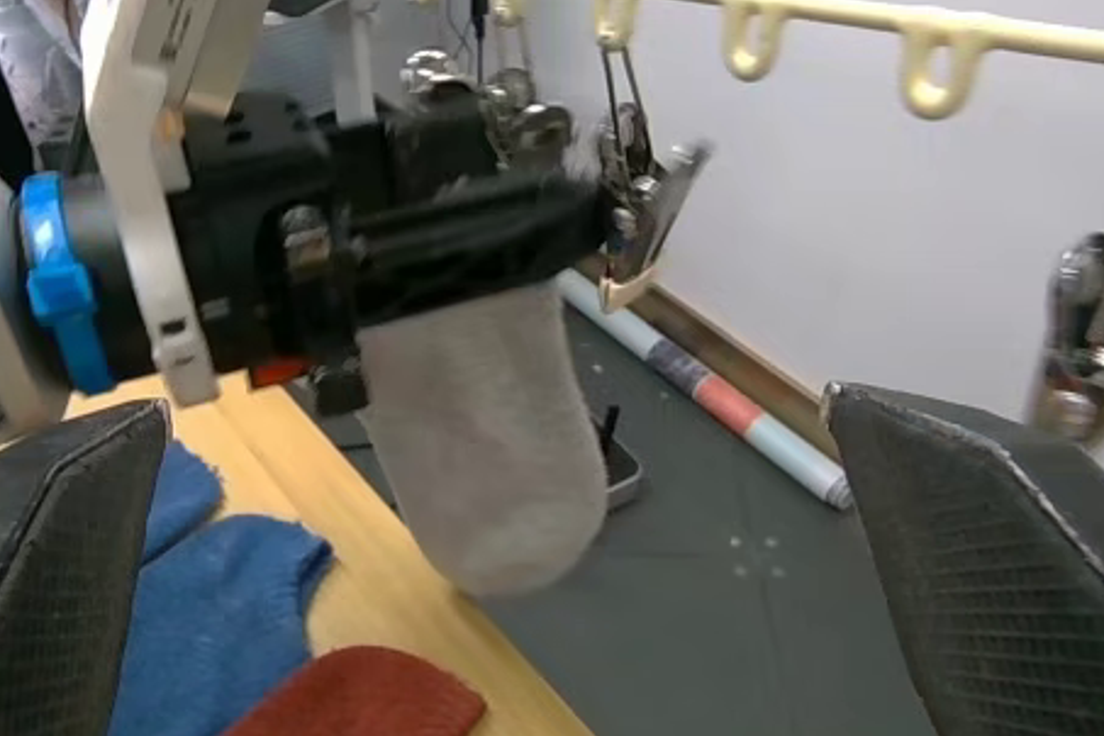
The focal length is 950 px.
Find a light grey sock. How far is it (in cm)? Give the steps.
Pixel: (476, 417)
Endpoints: (389, 475), (591, 421)
Apparent span = √((591 - 389)² + (475 - 421)²) = 209 px
True span ≈ 6.3 cm
Depth = focal length × true span / apparent span = 950 × 6.3 / 209 = 28.6 cm
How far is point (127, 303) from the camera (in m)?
0.196
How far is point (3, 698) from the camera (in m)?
0.065
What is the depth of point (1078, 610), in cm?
6.6
